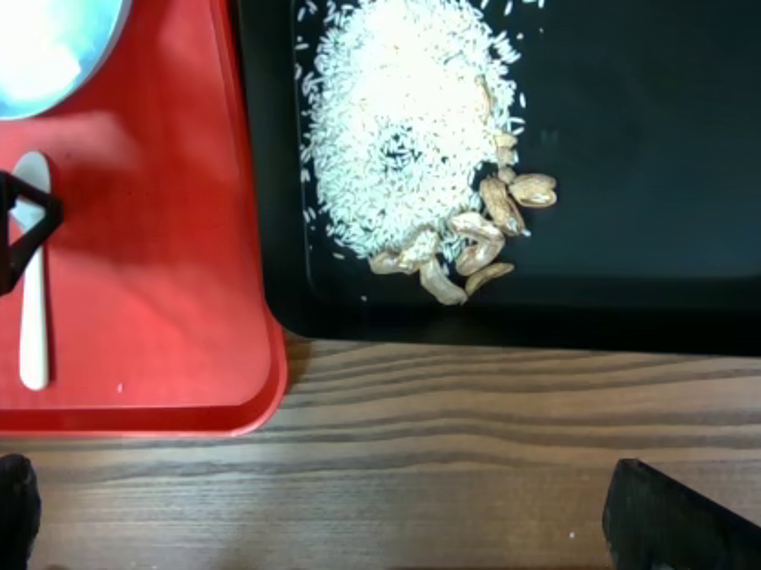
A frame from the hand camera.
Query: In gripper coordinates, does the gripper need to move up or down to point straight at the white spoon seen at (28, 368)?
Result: down
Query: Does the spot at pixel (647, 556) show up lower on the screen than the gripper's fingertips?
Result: yes
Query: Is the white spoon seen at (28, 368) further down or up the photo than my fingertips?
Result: up
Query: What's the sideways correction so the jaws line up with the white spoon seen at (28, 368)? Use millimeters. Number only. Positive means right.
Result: -200
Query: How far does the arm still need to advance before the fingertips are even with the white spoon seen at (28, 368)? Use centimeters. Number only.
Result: 26.2
